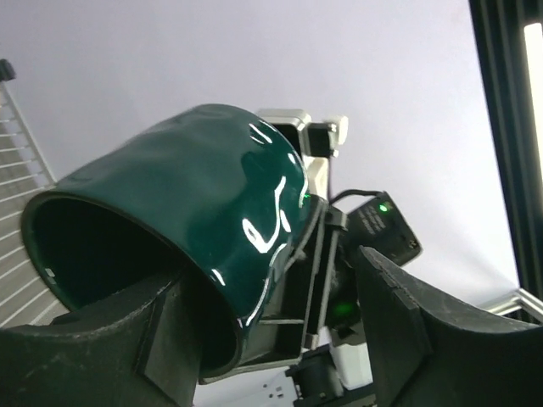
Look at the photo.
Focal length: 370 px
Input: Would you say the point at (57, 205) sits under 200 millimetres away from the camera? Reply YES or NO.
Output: YES
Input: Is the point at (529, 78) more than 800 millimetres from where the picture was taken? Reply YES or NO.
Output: YES
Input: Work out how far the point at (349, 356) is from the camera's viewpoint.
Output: It's about 457 millimetres away.
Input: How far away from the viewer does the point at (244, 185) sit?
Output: Estimated at 127 millimetres.
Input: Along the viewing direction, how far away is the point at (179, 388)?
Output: It's 98 millimetres away.
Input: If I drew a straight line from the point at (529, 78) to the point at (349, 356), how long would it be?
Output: Straight line: 2205 millimetres.
